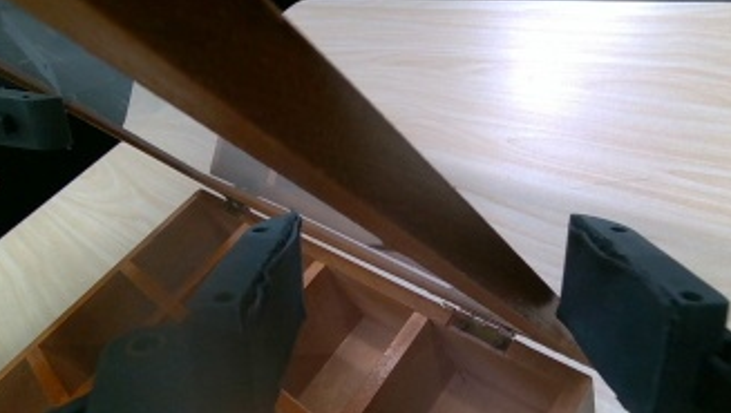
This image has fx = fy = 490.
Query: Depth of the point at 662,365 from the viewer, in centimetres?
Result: 6.8
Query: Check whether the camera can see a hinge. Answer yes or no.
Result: Yes.
